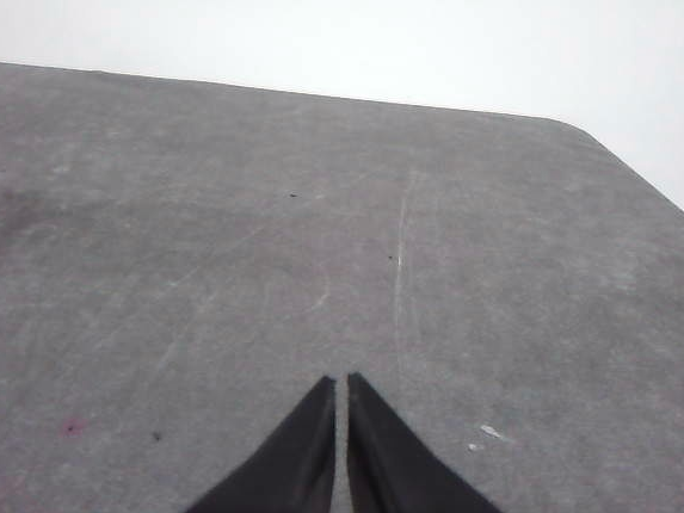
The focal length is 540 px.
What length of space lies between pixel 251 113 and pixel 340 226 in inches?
9.85

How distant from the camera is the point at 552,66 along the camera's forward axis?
684mm

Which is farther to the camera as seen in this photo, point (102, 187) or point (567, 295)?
point (102, 187)

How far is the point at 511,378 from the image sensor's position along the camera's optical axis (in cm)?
29.7

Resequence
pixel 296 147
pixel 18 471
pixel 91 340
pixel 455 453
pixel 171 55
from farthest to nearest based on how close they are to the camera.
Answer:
pixel 171 55
pixel 296 147
pixel 91 340
pixel 455 453
pixel 18 471

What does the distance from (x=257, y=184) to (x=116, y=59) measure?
337 mm

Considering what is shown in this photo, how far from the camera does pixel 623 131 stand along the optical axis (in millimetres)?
732

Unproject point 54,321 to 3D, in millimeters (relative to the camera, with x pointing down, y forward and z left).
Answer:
(35, 289, 153)

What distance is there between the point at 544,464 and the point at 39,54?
696 mm

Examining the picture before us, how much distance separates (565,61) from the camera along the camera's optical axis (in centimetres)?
68.2

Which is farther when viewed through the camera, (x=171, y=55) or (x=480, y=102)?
(x=480, y=102)

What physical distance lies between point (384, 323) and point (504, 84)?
489 millimetres

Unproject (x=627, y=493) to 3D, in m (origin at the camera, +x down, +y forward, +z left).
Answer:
(0.107, 0.243, -0.129)

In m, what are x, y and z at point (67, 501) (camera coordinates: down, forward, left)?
(0.094, 0.207, 0.106)

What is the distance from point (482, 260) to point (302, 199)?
152 mm

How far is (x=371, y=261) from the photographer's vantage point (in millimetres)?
378

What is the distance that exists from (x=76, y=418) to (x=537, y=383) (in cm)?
23.2

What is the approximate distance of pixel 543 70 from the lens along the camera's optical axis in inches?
27.04

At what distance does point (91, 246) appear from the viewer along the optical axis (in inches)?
13.78

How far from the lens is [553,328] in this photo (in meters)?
0.340

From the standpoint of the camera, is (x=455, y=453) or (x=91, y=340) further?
(x=91, y=340)

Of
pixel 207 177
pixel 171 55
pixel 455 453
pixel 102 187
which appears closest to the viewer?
pixel 455 453

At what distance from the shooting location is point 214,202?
421 millimetres
